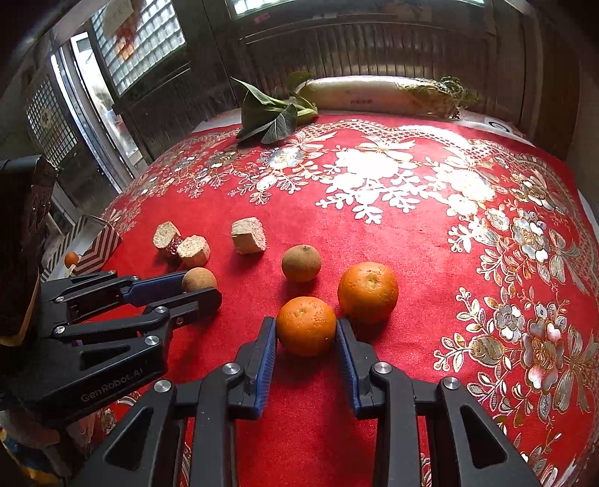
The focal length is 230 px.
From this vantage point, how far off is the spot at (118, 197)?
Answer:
About 37.7 cm.
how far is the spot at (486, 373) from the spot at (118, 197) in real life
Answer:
About 62.4 cm.
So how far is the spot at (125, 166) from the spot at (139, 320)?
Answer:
About 218.9 cm.
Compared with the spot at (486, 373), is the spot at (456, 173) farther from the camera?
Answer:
Yes.
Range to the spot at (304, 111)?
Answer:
About 31.5 cm.
